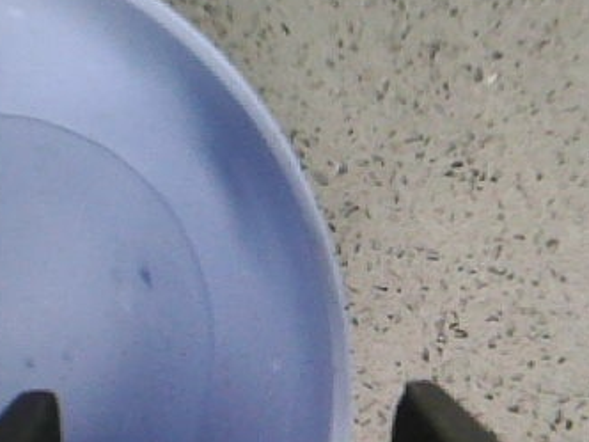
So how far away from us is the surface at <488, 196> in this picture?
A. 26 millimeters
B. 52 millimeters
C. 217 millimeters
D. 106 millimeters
C. 217 millimeters

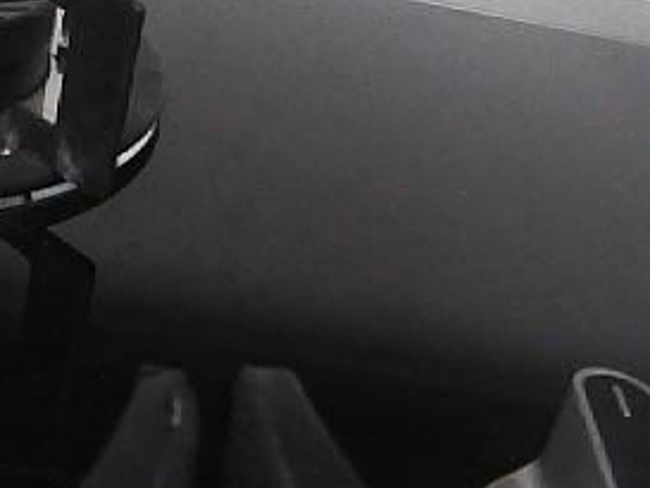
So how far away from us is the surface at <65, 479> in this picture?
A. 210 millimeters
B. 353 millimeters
A. 210 millimeters

